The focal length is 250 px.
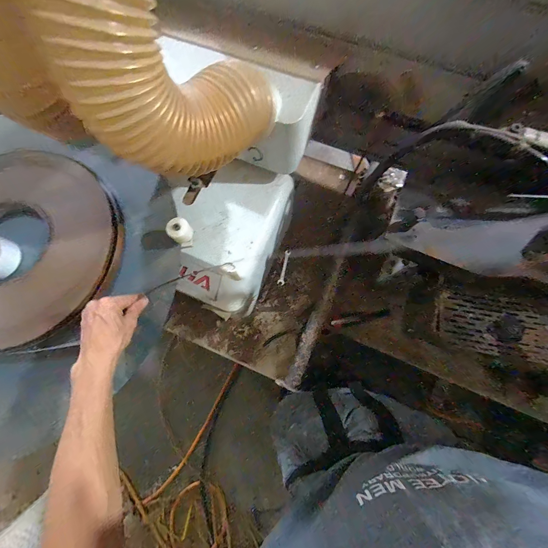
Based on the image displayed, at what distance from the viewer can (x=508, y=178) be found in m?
0.457

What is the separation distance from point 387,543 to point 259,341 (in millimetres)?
598

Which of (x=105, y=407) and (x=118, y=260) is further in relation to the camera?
(x=118, y=260)

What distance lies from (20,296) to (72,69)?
0.514m

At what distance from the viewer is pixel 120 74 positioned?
0.236m

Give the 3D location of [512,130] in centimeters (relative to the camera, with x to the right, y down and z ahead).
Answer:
(36.9, -22.3, 39.3)

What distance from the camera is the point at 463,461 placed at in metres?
0.306

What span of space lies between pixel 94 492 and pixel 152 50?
1.500ft

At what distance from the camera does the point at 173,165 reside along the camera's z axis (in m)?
0.320

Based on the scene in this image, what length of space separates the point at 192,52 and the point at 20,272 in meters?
0.553

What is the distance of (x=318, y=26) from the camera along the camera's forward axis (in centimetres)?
50.8

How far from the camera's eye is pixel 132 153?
293 mm

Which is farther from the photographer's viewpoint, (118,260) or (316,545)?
(118,260)

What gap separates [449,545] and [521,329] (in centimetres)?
51.4

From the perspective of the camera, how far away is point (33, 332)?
1.731ft

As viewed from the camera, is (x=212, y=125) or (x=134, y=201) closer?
(x=212, y=125)

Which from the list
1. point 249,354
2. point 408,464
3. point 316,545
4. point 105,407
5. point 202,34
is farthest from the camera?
point 249,354

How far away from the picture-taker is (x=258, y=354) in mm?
772

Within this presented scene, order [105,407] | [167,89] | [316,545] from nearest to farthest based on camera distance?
[316,545] → [167,89] → [105,407]

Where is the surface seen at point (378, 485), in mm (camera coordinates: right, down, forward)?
(106, 215, 257)

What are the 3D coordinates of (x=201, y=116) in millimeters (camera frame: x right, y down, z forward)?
(-86, -187, 302)

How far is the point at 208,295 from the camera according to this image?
580mm

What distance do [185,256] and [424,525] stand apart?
0.532 meters
